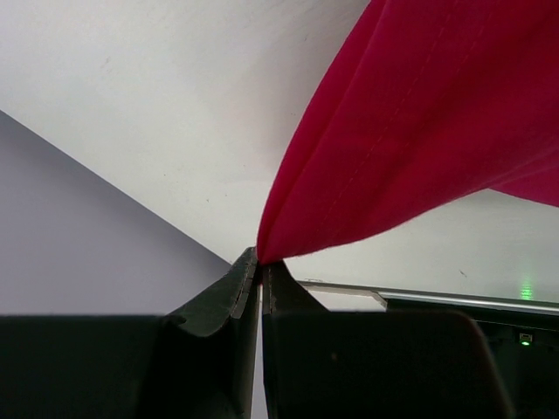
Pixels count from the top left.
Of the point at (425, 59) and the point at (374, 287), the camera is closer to the point at (425, 59).
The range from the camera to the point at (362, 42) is 98 mm.
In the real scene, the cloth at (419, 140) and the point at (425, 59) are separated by 25 mm, point to point.
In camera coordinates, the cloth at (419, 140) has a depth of 109 mm.
